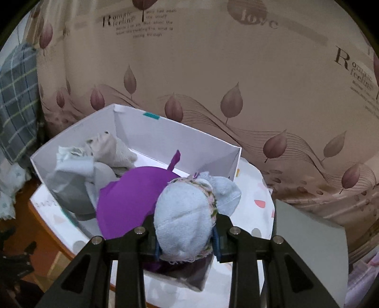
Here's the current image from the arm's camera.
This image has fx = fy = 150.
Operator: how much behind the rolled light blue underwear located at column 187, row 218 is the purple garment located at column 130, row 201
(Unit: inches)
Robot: About 2 in
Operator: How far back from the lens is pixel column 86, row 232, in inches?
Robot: About 7 in
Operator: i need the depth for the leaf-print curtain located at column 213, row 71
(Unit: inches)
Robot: About 11 in
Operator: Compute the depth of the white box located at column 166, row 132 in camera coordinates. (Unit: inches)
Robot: About 11 in
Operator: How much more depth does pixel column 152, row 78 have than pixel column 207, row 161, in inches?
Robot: About 2 in
